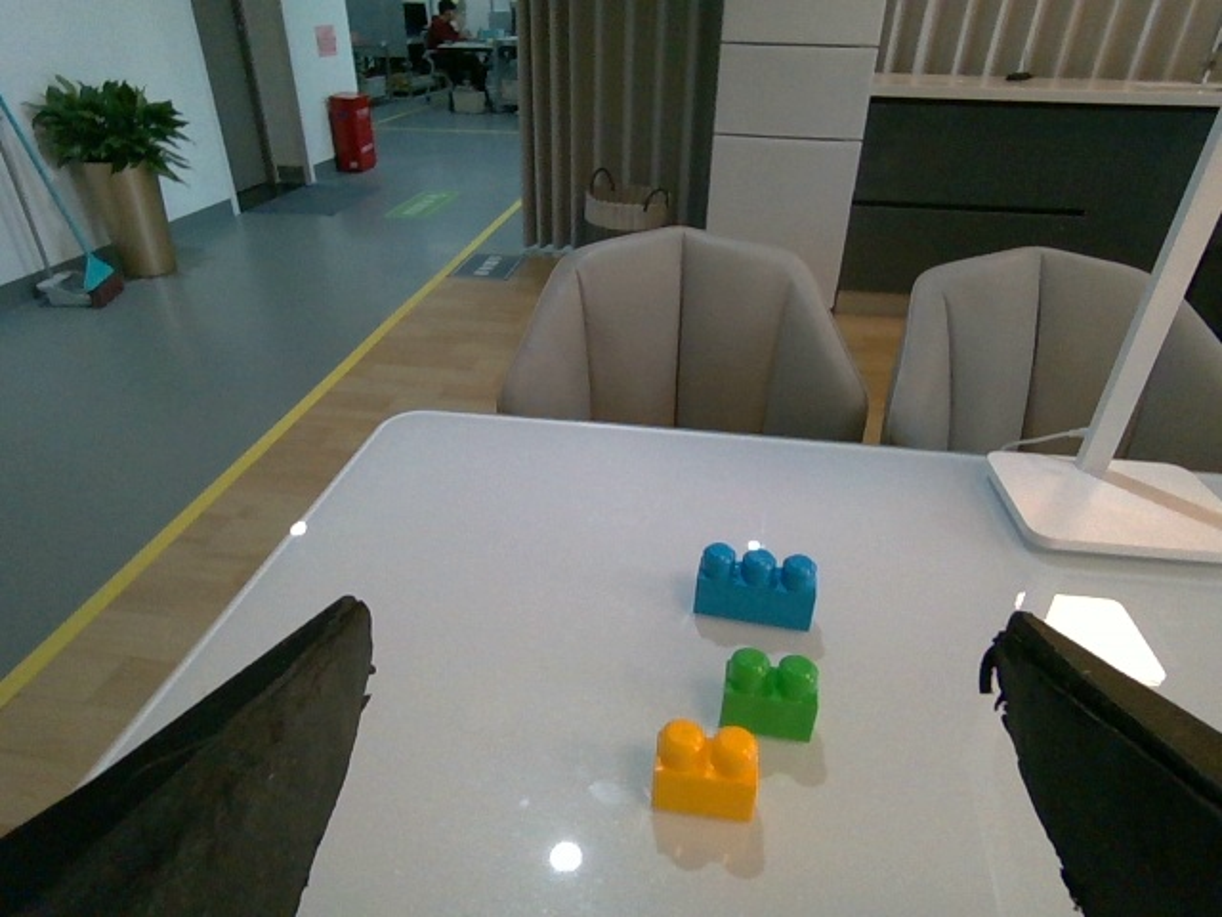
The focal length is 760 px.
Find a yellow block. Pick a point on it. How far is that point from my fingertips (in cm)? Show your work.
Where the fingertips would meet: at (675, 630), depth: about 10.2 cm
Yellow block: at (705, 770), depth: about 45.1 cm
Ahead = object depth - fingertip depth = 45.1 - 10.2 = 34.9 cm
Right of the fingertips: about 4.8 cm
Down from the fingertips: about 15.7 cm
Straight-line distance = sqrt(ahead^2 + right^2 + down^2) = sqrt(34.9^2 + 4.8^2 + 15.7^2) = 38.6 cm
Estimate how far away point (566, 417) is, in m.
1.00
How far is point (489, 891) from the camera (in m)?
0.43
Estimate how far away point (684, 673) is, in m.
0.58
